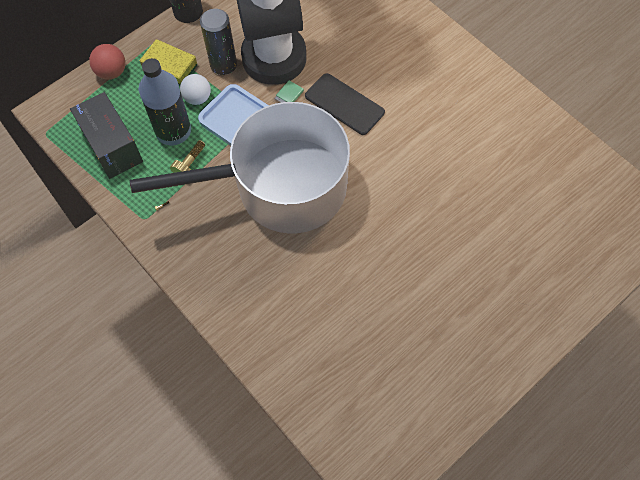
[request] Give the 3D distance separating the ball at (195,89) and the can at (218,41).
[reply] 0.1 metres
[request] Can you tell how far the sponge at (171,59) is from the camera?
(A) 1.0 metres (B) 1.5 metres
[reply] B
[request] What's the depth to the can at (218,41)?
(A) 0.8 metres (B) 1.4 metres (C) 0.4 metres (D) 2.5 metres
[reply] B
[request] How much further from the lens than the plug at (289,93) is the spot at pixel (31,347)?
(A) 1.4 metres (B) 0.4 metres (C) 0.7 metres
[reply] C
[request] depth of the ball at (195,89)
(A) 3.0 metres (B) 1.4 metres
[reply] B
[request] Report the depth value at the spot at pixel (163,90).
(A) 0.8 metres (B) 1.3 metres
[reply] B
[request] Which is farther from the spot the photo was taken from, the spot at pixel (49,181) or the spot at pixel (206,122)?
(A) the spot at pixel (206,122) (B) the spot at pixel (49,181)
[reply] B
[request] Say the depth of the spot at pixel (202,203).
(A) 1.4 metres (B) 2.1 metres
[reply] A
